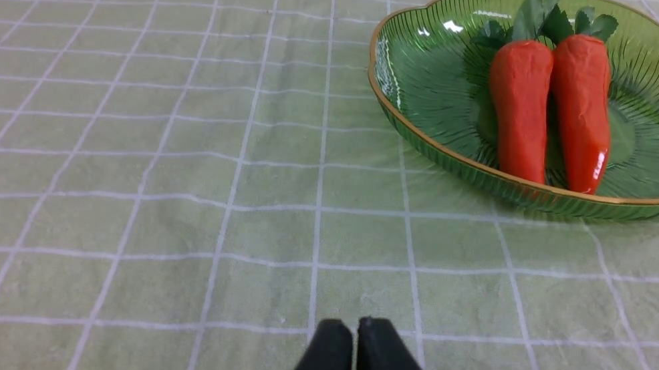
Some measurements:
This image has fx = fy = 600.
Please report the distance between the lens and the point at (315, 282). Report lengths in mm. I'd estimate 281 millimetres.
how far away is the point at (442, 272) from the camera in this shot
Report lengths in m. I'd estimate 0.289 metres.
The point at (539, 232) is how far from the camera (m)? Somewhere near 0.314 metres.
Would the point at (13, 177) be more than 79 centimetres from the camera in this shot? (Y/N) N
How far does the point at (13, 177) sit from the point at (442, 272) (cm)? Estimated: 23.3 centimetres.
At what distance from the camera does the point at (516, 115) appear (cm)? I'd estimate 35.0 centimetres.
